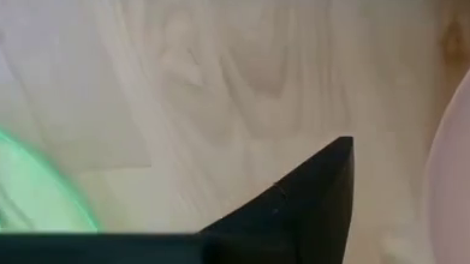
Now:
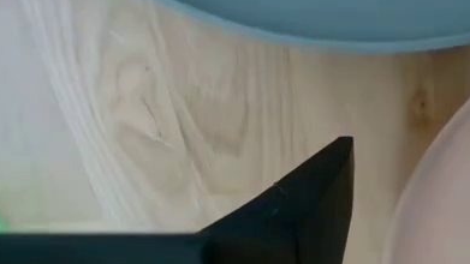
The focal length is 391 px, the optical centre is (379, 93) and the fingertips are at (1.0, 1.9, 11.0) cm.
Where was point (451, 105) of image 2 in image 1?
out of view
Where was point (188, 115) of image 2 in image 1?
[230, 60]
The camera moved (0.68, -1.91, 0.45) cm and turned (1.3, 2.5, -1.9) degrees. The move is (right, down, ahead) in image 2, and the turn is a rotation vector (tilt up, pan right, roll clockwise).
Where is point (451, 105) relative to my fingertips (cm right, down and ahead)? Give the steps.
Same point in image 1: out of view, so can't triangulate
Depth by eye ≈ 12.6 cm
Right of the camera = (x - centre x) * depth / focal length = (451 - 379) * 12.6 / 391 = 2.3 cm
Down from the camera = (y - centre y) * depth / focal length = (105 - 93) * 12.6 / 391 = 0.4 cm
Offset = (right, down, depth) - fingertips = (2.3, 0.4, 12.6) - (1.0, 1.9, 11.0) = (1.3, -1.5, 1.6) cm
Is that point where the fingertips would close? no
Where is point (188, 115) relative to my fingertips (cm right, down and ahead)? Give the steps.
Same point in image 1: (230, 60)
Lens distortion: small
With the camera's turn undone = (230, 60) rotated by (-1.3, -2.5, 1.9) degrees = (211, 63)
Parallax in y = 63 - 115 = -52 px
Pixels from centre = 63 - 93 = -30 px
Depth = (focal length * move down - pixels from centre * move ahead) / parallax = (391 * (-1.91) - (-30) * 0.45) / (-52) = (-746.81 - (-13.5)) / (-52) = -733.31 / (-52) = 14.1 cm
Right of the camera = (x - centre x) * depth / focal length = (188 - 379) * 14.1 / 391 = -6.9 cm
Down from the camera = (y - centre y) * depth / focal length = (115 - 93) * 14.1 / 391 = 0.8 cm
Offset = (right, down, depth) - fingertips = (-6.9, 0.8, 14.1) - (1.0, 1.9, 11.0) = (-7.9, -1.1, 3.1) cm
Is that point where the fingertips would close? no
